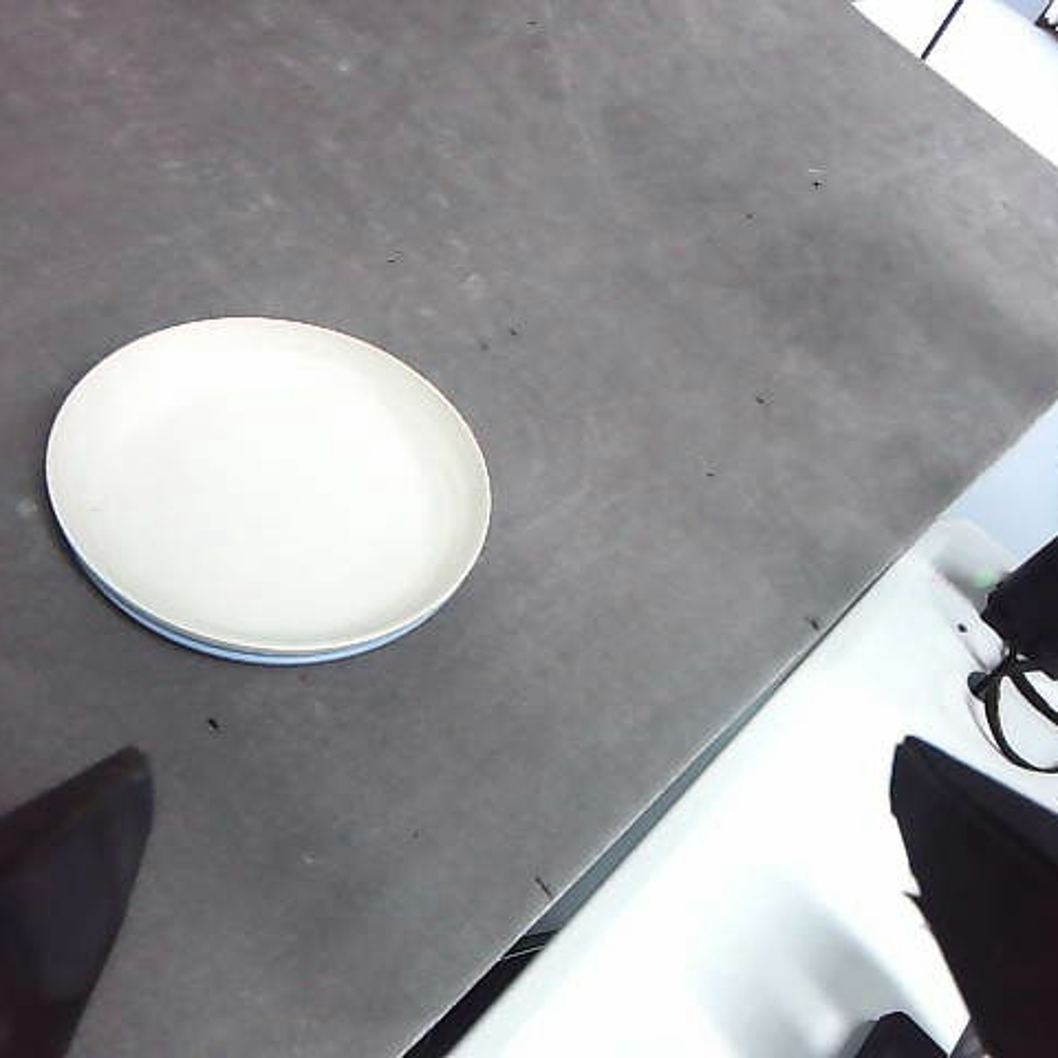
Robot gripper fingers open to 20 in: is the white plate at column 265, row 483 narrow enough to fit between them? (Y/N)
Y
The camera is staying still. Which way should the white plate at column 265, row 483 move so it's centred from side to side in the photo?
right
